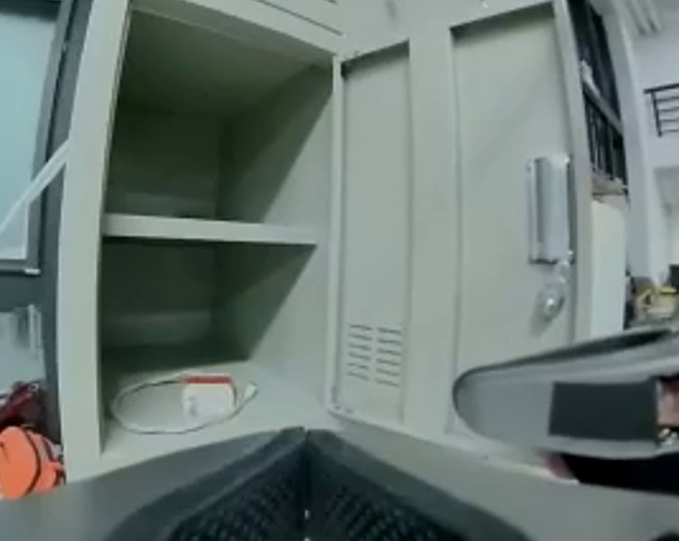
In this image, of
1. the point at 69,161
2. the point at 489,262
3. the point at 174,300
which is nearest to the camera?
the point at 69,161

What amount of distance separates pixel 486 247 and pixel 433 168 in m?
0.090

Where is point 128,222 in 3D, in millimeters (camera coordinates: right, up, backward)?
(-201, 44, -331)

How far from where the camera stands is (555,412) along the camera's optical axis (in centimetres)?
12.2

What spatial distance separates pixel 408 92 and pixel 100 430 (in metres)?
0.440

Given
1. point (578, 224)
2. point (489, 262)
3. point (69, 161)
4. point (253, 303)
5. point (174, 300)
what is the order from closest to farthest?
point (69, 161), point (578, 224), point (489, 262), point (253, 303), point (174, 300)

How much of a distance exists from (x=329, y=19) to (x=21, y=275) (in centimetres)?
85.1

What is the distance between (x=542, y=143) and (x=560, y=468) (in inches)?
10.32

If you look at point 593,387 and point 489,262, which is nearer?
point 593,387

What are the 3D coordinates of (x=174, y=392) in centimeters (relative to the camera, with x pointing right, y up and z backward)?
(-20.8, -15.9, -45.5)

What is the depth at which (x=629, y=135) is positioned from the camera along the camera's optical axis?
4312mm

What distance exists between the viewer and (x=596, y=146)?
3479 millimetres

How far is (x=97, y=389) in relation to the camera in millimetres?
278

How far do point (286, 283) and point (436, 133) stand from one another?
0.294 metres

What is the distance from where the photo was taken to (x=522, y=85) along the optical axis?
0.313 metres

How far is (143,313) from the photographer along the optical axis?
0.665 m

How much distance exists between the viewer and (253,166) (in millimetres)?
627

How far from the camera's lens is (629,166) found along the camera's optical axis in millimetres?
4349

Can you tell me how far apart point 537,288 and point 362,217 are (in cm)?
19.6

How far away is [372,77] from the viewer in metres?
0.409

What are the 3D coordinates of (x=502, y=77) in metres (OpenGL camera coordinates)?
(0.157, 0.180, -0.325)

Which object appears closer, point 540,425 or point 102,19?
point 540,425

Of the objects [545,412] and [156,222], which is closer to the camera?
[545,412]
